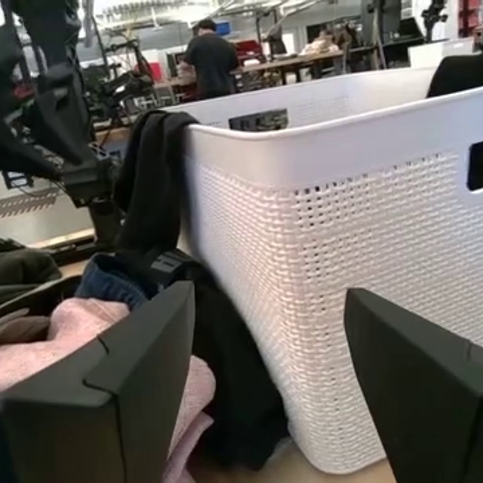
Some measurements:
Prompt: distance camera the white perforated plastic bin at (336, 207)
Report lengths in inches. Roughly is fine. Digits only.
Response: 7

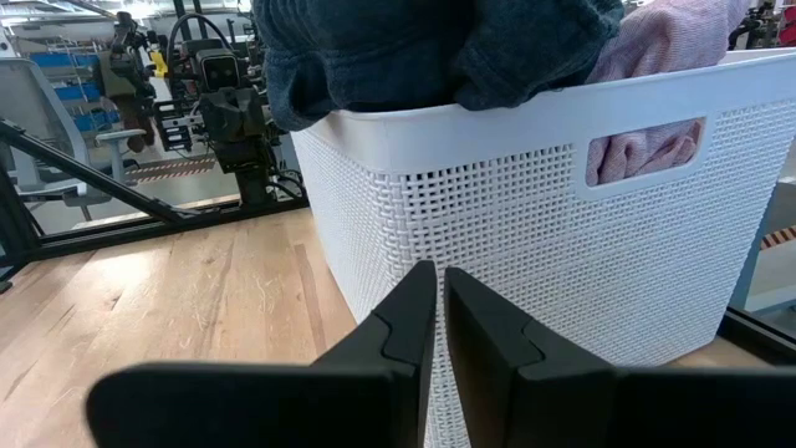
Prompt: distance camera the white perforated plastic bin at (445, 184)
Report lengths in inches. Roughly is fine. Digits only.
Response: 7

